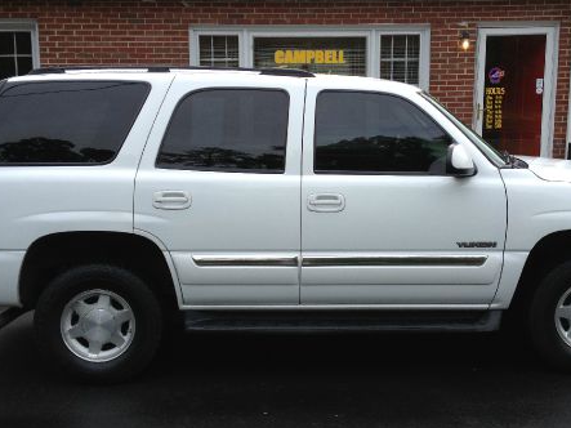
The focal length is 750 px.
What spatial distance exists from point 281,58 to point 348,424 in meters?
6.68

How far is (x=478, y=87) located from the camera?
969cm

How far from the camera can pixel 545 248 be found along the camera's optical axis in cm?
478

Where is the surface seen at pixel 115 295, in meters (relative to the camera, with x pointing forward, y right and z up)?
(4.72, -1.06, -0.51)

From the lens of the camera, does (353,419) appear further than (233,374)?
No

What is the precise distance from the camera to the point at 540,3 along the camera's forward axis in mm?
9366

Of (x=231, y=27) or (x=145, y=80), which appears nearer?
(x=145, y=80)

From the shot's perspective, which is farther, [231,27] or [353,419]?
[231,27]

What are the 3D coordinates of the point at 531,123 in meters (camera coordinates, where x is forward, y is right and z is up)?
(10.12, 3.39, 1.25)

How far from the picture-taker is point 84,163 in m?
4.65

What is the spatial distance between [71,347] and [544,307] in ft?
9.84

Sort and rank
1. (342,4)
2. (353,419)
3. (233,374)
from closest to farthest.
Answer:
(353,419) → (233,374) → (342,4)

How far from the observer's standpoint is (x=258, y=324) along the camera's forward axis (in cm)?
470

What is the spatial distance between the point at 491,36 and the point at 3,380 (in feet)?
24.3

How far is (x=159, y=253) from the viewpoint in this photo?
4724 millimetres

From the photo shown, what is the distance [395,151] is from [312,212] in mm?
658

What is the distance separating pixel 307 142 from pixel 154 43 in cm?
572

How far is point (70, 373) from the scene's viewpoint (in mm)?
4772

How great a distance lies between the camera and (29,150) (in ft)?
15.4

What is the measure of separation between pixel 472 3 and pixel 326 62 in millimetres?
2031

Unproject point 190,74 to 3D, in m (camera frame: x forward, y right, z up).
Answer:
(4.80, -0.61, 0.90)

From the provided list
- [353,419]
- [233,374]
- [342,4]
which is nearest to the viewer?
[353,419]

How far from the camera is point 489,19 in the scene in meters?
9.48
